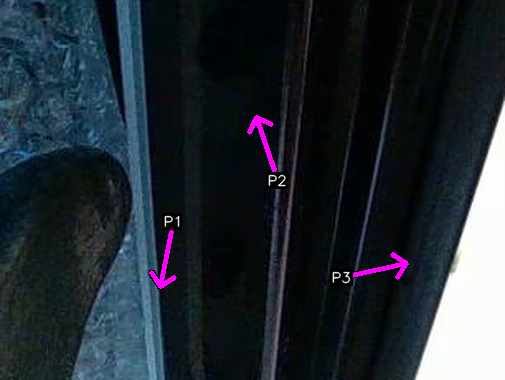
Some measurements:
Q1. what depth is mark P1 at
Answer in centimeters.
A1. roughly 14 centimetres

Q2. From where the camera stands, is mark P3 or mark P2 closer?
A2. mark P2

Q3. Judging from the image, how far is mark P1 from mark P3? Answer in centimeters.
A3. roughly 5 centimetres

